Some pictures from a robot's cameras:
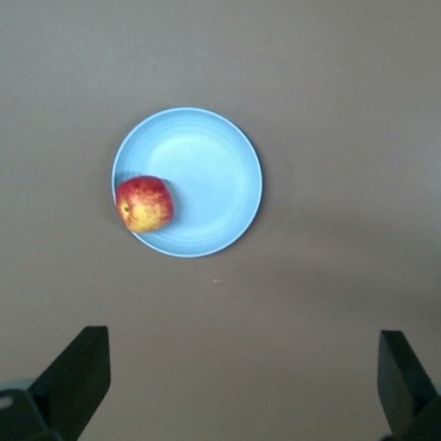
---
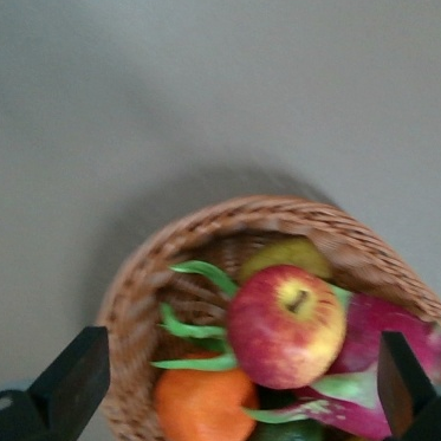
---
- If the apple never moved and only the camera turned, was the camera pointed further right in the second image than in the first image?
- no
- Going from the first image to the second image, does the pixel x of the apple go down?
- no
